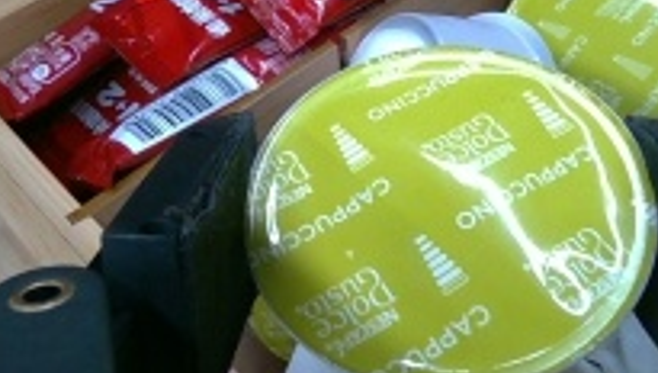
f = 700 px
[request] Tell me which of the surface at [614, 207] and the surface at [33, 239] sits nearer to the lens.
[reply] The surface at [614, 207]
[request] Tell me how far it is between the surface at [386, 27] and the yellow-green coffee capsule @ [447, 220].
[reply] Approx. 89 millimeters
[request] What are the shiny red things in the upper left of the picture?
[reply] Red packets
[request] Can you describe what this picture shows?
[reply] A close-up of a yellow-green cappuccino capsule near dark gripper parts, with red packets in a wooden box behind it.
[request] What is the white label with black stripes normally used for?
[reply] Being scanned to identify a product
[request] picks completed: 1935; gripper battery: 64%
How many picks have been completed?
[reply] 1935 picks have been completed.
